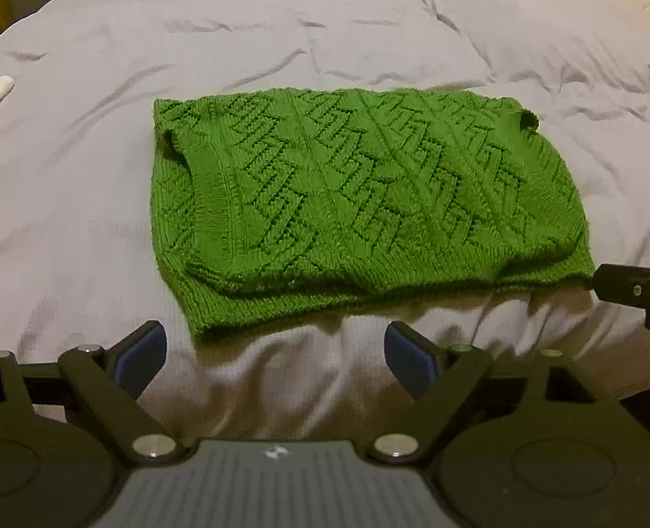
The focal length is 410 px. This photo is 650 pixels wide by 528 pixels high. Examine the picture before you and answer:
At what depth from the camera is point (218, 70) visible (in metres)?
0.554

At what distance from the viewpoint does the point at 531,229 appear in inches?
12.06

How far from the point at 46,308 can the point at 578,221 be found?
440 mm

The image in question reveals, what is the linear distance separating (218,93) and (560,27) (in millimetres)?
648

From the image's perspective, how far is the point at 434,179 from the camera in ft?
1.066

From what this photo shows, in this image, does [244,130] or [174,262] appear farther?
[244,130]

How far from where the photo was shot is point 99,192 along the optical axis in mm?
337

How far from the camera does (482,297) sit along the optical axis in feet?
0.952

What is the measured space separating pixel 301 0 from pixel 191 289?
0.800 metres

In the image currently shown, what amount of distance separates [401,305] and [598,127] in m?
0.456

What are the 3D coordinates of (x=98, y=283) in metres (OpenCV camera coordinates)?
(-0.166, 0.017, 0.272)

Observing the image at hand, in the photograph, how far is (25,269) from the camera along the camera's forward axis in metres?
0.272

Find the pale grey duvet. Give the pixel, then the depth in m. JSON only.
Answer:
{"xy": [61, 218], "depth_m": 0.313}

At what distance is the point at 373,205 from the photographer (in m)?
0.308

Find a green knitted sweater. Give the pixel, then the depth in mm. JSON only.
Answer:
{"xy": [355, 201], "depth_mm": 307}

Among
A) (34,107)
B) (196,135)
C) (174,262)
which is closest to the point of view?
(174,262)

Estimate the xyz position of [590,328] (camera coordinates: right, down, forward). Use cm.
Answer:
(23.5, 6.1, 30.6)

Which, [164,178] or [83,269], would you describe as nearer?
[83,269]

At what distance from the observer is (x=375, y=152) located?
13.42 inches
